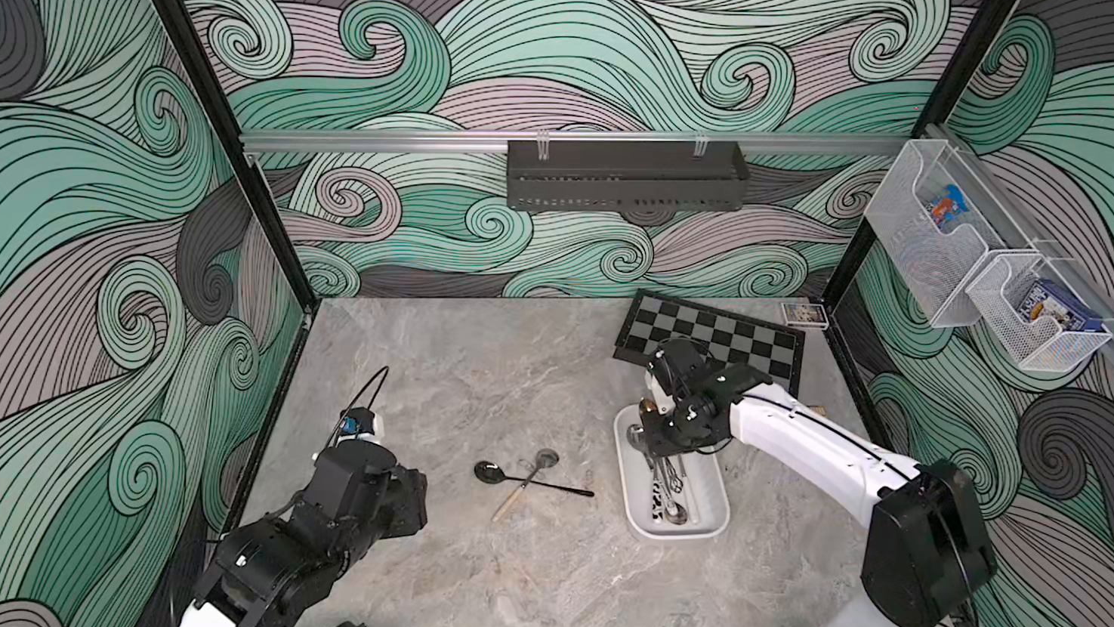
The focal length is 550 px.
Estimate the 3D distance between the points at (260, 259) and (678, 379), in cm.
86.3
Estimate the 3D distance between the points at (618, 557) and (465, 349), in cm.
51.6
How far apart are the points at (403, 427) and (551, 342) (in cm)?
34.7
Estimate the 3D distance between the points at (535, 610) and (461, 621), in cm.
10.9
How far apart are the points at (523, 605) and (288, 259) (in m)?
0.840
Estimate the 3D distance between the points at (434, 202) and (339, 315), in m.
0.343
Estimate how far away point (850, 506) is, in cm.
51.0
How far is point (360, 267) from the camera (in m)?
1.209
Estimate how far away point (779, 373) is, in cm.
106.9
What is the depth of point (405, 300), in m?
1.255
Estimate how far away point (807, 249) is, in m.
1.180
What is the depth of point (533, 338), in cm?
117.8
